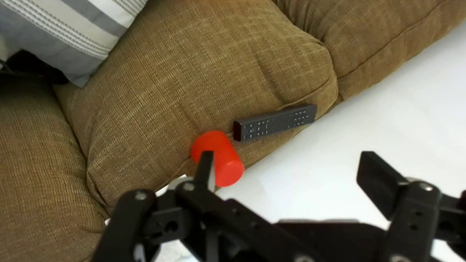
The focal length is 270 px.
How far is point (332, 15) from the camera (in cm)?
58.6
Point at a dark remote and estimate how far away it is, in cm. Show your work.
Pixel: (276, 122)
Edge pixels: (229, 133), (316, 113)
Apparent size = sqrt((316 - 229)**2 + (133 - 113)**2) = 89 px
Actual size ~ 18.5 cm
Depth = focal length * actual size / apparent size = 270 * 18.5 / 89 = 56.1 cm
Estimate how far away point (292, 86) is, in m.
0.526
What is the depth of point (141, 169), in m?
0.469
